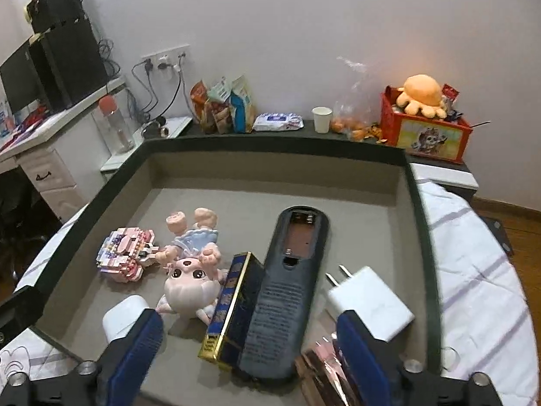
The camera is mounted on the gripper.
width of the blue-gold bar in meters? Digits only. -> 0.023
